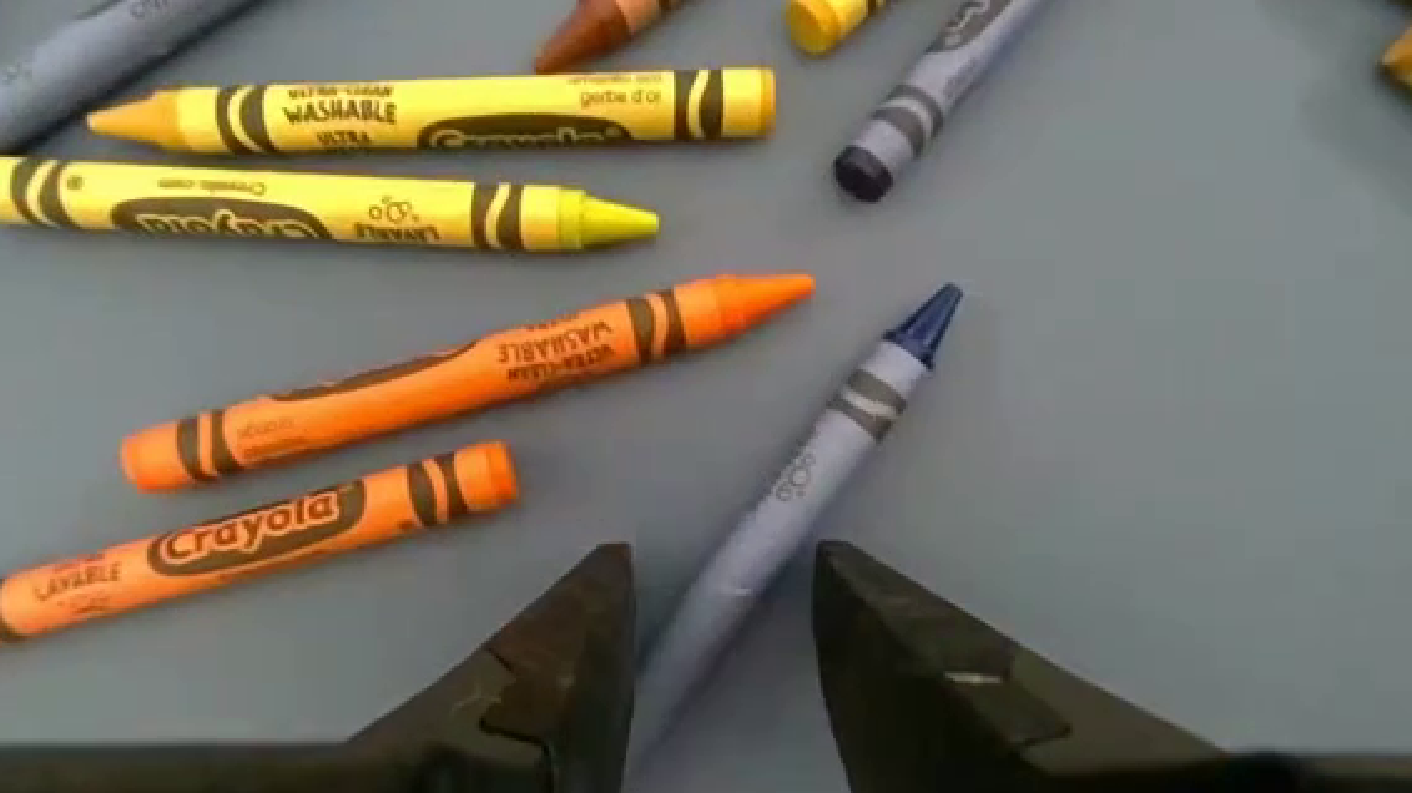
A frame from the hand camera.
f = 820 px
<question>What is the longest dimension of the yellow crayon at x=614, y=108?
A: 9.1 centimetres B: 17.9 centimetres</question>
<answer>A</answer>
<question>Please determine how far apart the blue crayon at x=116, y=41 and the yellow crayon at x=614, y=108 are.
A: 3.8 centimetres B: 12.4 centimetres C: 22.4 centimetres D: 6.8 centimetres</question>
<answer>D</answer>
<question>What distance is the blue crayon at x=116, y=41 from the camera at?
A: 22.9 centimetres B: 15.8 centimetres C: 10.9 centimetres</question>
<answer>C</answer>
